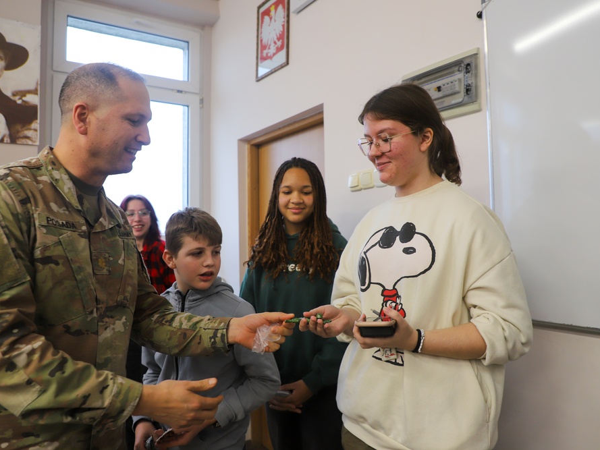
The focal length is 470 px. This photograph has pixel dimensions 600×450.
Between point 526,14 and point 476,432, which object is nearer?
point 476,432

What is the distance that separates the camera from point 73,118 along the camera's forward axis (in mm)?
1170

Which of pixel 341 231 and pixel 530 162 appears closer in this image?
pixel 530 162

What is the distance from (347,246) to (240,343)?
448 mm

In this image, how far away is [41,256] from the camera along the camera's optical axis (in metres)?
1.03

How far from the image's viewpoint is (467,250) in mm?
1160

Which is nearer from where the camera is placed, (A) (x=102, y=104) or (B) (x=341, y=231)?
(A) (x=102, y=104)

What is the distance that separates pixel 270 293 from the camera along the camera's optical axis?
6.55ft

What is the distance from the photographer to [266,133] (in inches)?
140

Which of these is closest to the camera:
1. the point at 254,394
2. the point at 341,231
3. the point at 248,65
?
the point at 254,394

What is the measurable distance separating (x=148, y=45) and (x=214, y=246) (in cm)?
316

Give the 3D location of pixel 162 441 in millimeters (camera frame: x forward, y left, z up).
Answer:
(1489, 439, -694)

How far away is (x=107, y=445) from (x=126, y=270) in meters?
0.44

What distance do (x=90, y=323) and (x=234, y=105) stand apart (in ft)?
10.1

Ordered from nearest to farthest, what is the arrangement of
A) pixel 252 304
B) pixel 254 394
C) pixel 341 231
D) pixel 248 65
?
pixel 254 394 < pixel 252 304 < pixel 341 231 < pixel 248 65

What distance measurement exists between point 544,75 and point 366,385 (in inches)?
48.1

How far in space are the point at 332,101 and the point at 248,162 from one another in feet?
4.01

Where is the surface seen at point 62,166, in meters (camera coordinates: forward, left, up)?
(1.15, 0.59, 0.14)

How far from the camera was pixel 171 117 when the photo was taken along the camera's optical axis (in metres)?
4.26

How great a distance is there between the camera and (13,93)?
11.0ft

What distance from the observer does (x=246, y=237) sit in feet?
12.3

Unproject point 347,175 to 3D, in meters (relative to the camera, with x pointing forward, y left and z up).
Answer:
(2.61, -0.27, 0.28)

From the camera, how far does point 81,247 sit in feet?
3.69
